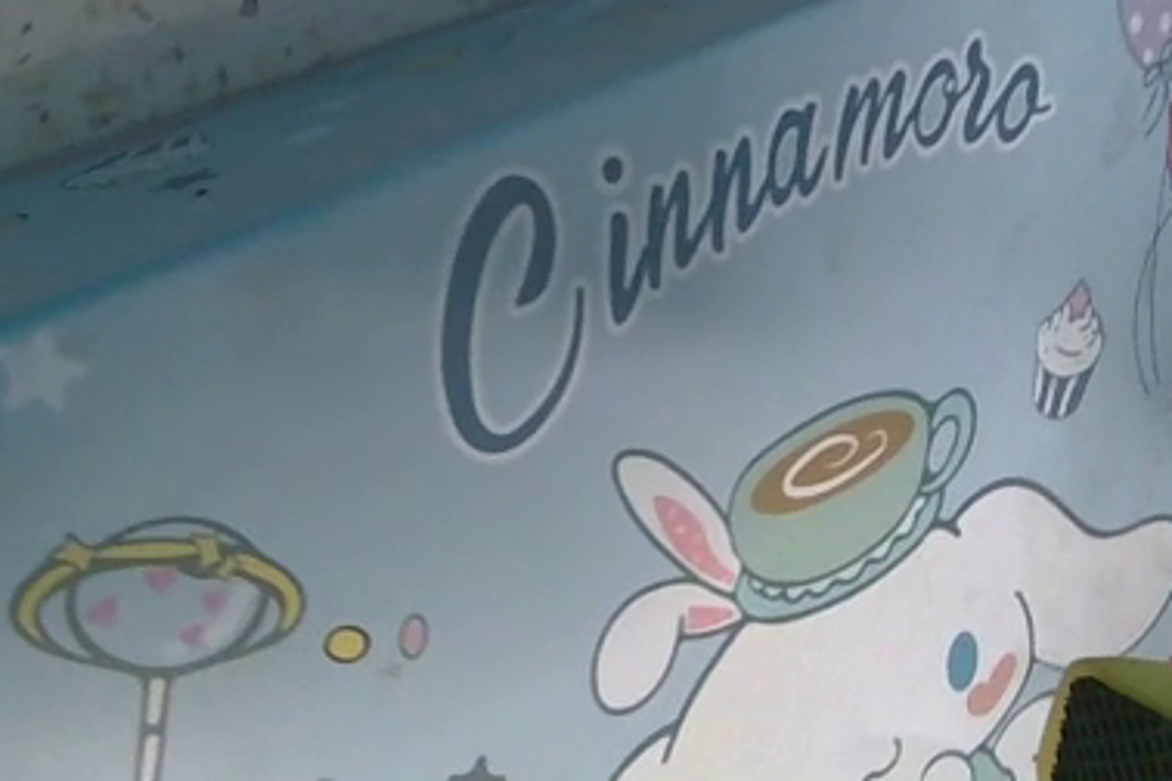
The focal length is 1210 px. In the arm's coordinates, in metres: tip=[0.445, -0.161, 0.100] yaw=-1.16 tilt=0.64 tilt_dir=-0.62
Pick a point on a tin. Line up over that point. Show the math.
Tin: at (488, 522)
Spot straight below the gripper: (394, 675)
Offset right in the picture ≈ 0.009 m
Offset up in the picture ≈ 0.011 m
Picture right, in the arm's axes = (cos(yaw), sin(yaw)) = (cos(-1.16), sin(-1.16)) = (0.399, -0.917)
Picture up, in the arm's axes = (-sin(yaw), cos(yaw)) = (0.917, 0.399)
Move = offset right × picture right + offset up × picture up = 0.009 × (0.399, -0.917) + 0.011 × (0.917, 0.399) = (0.014, -0.004) m
Goal = tip + move = (0.445, -0.161) + (0.014, -0.004) = (0.459, -0.165) m
Length of the move = √(0.014² + (-0.004)²) = 0.015 m
Lined up before the move (within 0.02 m)? 0.015 < 0.02, so yes
